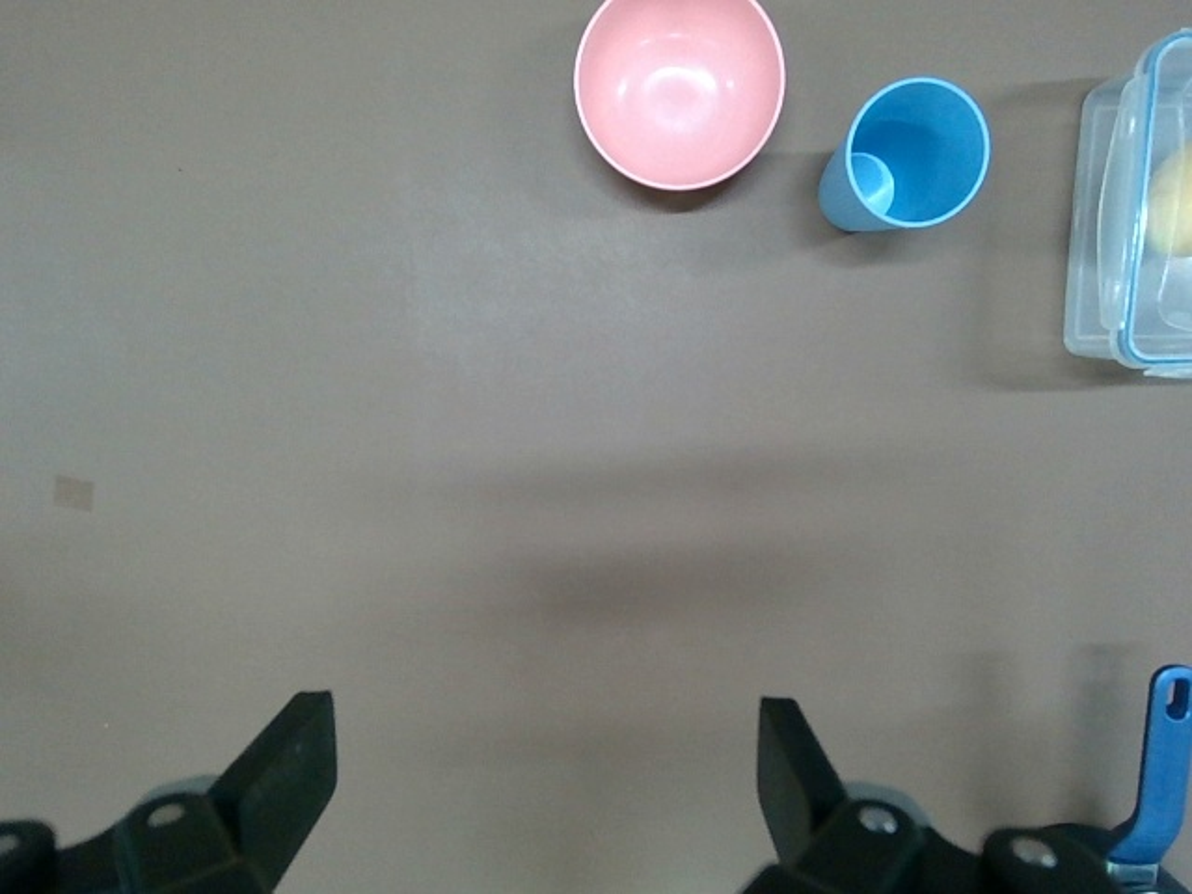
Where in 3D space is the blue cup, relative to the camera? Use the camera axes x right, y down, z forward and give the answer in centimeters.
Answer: (21.0, -19.4, 48.9)
